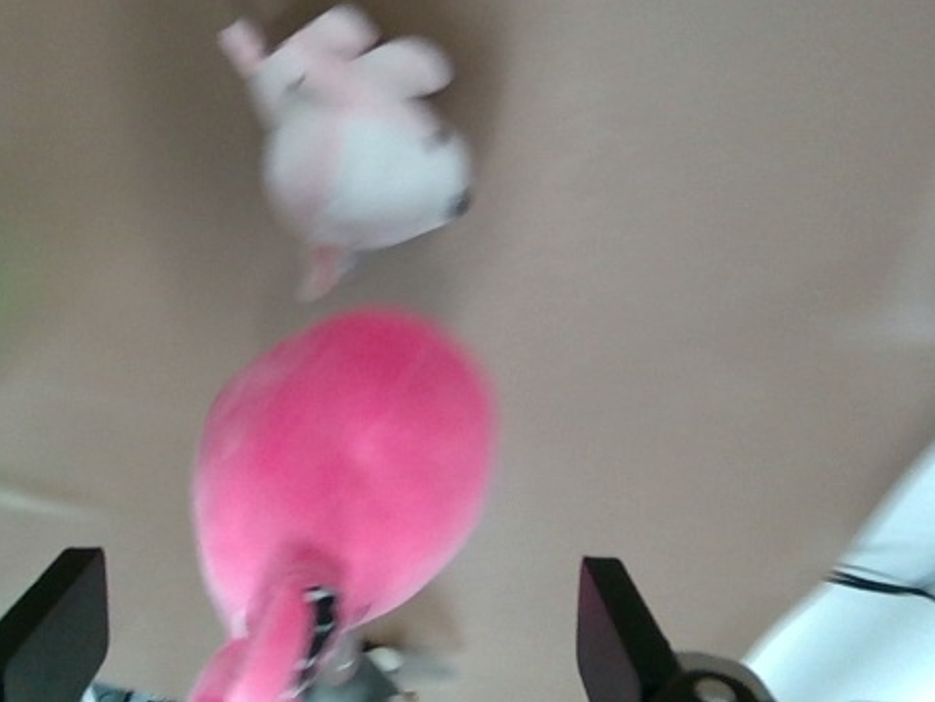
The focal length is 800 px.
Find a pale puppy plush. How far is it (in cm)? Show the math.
Pixel: (368, 170)
Edges: (322, 14), (395, 244)
Span in pixels = √((395 − 322)² + (244 − 14)²) = 241 px
Physical span ≈ 15.5 cm
Distance from the camera = focal length × physical span / span in pixels = 800 × 15.5 / 241 = 51.5 cm
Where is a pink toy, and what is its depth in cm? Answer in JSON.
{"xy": [349, 442], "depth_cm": 37.4}
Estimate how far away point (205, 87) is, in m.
0.588
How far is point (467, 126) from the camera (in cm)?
57.2
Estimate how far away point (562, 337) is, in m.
0.684
